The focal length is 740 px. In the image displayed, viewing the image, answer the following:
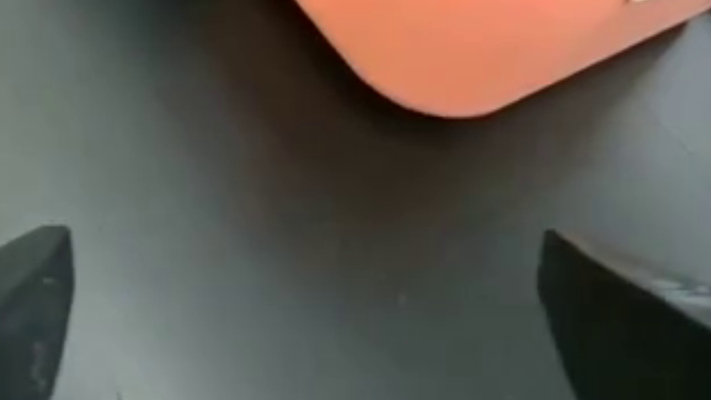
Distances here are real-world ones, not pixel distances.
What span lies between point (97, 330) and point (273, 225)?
0.07 meters

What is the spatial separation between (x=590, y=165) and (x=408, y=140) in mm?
80

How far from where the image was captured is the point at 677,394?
8.6 centimetres

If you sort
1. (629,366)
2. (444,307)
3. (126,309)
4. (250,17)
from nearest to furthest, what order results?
(629,366), (126,309), (444,307), (250,17)

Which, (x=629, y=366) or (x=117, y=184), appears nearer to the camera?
(x=629, y=366)

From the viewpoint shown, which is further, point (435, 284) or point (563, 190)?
point (563, 190)

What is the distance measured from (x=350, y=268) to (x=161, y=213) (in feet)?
0.21

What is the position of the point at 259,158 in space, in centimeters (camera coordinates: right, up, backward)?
(-3.4, 1.5, -26.0)

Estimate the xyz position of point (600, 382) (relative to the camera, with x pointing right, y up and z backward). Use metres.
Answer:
(0.029, -0.022, -0.100)

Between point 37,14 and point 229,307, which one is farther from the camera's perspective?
point 37,14

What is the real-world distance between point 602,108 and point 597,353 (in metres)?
0.26

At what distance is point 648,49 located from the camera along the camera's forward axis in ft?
1.24

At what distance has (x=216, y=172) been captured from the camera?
250 millimetres

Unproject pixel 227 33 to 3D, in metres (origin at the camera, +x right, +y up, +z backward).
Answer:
(-0.051, 0.066, -0.286)

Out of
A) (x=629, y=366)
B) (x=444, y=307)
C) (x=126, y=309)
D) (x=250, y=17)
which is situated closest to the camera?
(x=629, y=366)

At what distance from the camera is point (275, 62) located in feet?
0.94

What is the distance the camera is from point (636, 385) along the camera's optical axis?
0.09 metres

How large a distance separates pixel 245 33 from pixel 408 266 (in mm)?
111

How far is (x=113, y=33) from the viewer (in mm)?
265

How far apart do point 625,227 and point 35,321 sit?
260mm

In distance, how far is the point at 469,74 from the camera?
26.4 cm

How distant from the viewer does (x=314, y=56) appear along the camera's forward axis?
29.6cm

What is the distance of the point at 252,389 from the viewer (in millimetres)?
217
